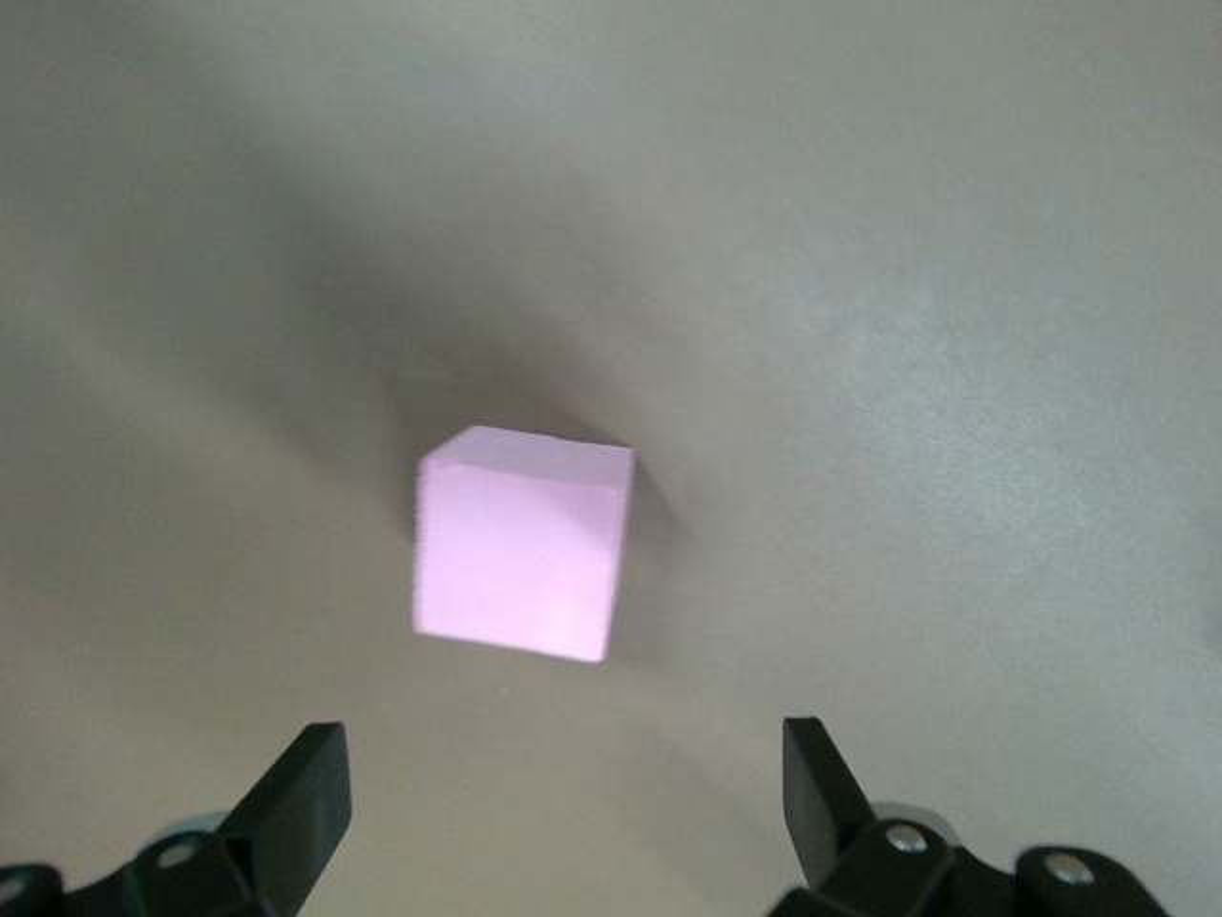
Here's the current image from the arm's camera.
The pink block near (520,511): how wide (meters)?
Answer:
0.066 meters
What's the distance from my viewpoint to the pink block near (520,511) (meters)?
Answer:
0.233 meters
